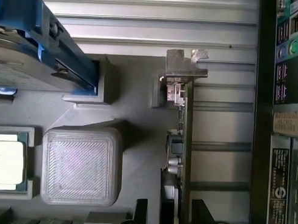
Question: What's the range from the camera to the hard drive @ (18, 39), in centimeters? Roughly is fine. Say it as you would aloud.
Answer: nine centimetres

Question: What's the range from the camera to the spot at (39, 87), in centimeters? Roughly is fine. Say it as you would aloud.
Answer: twenty centimetres

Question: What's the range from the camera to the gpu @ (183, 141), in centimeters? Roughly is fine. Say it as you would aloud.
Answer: fifteen centimetres

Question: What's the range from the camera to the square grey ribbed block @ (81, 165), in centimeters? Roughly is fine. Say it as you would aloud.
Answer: nine centimetres

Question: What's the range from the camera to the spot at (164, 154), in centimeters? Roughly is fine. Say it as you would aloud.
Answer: twenty-three centimetres

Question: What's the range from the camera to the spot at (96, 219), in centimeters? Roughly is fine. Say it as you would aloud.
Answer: twenty-one centimetres

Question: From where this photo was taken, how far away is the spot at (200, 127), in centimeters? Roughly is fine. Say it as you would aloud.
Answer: twenty-four centimetres

